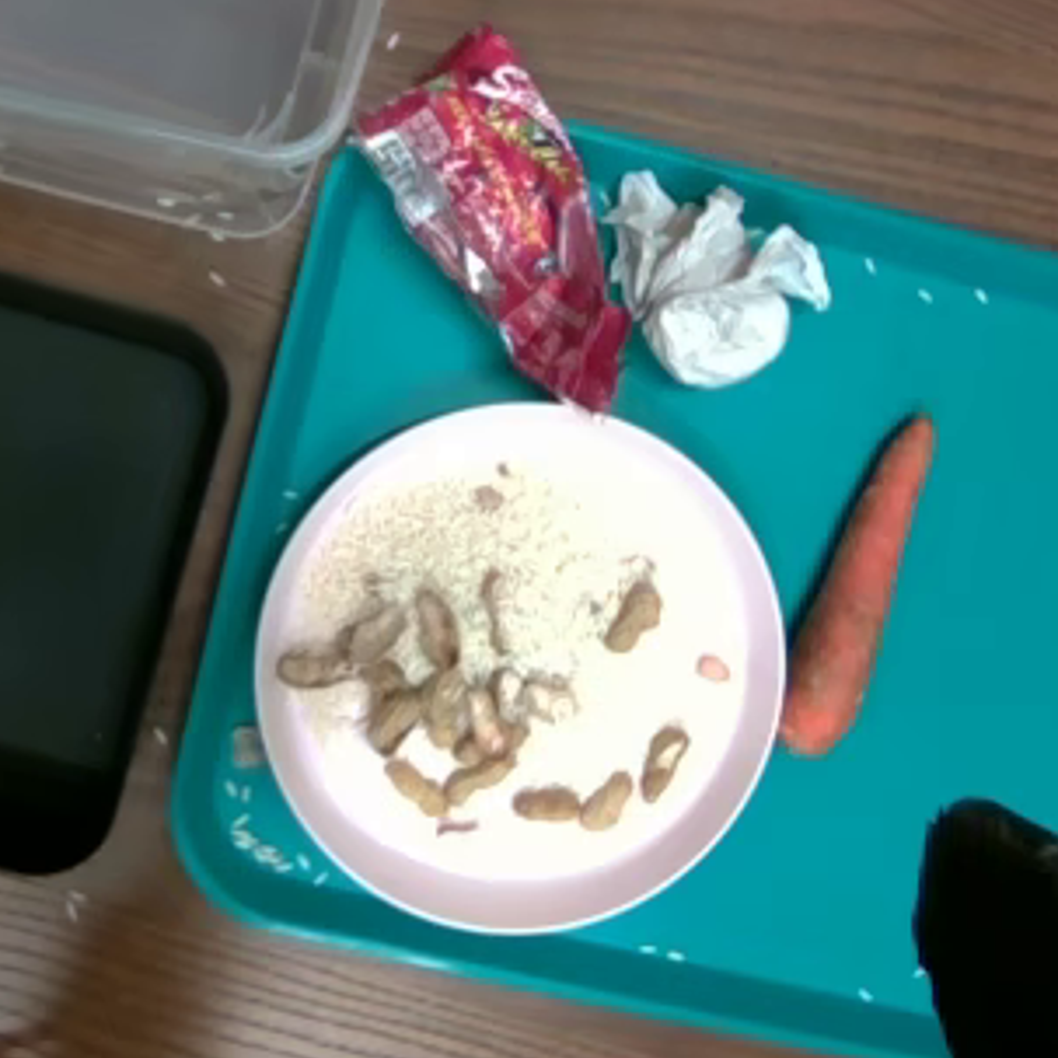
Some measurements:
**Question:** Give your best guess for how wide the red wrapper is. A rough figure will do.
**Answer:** Somewhere near 2in.

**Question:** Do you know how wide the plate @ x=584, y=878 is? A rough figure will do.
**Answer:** Around 7in across.

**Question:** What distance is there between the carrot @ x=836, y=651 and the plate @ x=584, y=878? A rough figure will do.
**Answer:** I get 5in.

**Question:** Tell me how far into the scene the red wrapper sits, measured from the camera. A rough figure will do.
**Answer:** It's roughly 15in from the lens.

